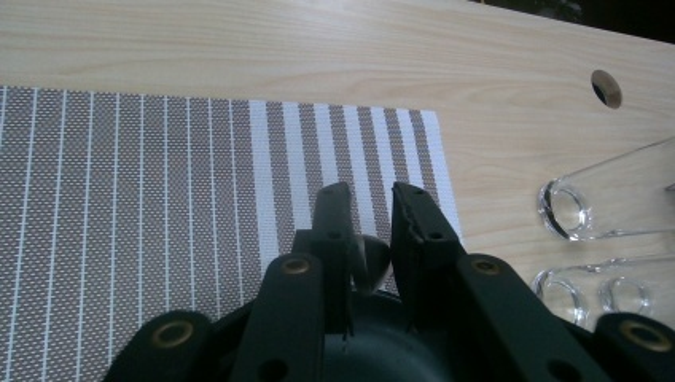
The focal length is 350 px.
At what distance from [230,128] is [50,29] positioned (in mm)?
115

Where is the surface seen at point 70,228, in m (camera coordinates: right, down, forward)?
(-0.138, 0.019, 0.177)

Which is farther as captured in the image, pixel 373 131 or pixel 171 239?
pixel 373 131

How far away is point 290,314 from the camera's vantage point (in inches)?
2.40

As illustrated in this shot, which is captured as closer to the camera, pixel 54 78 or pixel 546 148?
pixel 54 78

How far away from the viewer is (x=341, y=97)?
0.849 feet

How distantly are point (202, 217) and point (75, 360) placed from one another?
0.089 m

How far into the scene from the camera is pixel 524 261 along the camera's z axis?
0.905 ft

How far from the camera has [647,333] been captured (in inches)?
2.31

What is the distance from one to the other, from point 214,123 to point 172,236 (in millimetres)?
75

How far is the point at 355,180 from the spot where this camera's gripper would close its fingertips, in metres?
0.130

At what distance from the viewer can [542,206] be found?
296 millimetres

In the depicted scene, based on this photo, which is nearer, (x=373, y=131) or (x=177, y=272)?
(x=177, y=272)

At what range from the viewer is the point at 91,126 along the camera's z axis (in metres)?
0.193

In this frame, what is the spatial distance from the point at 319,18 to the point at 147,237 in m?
0.204

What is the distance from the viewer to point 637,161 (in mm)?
231

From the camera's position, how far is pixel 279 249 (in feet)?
0.693

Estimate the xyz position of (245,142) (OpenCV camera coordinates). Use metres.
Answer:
(-0.059, -0.031, 0.223)

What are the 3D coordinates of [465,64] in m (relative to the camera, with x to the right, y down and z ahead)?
(0.117, -0.117, 0.317)

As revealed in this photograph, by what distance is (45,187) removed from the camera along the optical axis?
178 mm

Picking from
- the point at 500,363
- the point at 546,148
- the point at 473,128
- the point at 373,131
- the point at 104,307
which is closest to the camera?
the point at 500,363

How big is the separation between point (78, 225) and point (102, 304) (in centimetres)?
4.3

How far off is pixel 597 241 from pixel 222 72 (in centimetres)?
34.9

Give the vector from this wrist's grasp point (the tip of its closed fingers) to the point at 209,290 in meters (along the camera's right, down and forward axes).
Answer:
(-0.081, 0.048, 0.078)

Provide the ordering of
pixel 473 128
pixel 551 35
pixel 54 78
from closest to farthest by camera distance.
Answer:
pixel 54 78 < pixel 473 128 < pixel 551 35

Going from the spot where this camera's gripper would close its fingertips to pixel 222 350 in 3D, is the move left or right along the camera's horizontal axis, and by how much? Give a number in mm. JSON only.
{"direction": "left", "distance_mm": 31}

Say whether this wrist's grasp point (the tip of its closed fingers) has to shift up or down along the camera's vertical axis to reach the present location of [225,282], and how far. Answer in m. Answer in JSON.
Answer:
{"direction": "down", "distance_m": 0.044}
